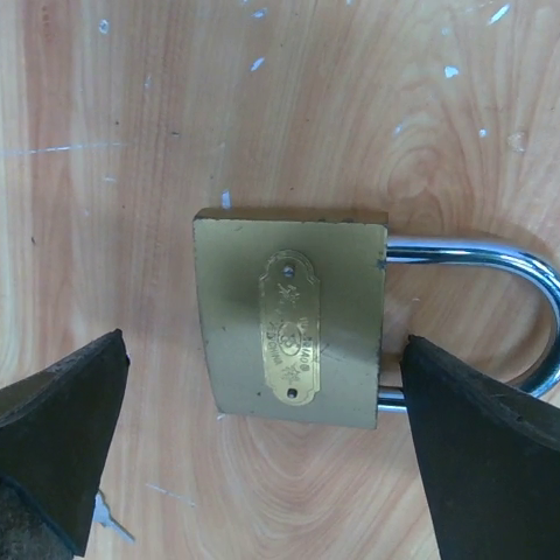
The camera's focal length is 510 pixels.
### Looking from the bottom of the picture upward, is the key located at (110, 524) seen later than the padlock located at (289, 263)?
no

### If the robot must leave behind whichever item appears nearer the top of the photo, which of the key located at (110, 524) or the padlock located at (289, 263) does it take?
the key

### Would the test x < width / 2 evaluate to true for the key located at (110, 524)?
yes

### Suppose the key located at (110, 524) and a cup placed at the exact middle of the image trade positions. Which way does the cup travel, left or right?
left

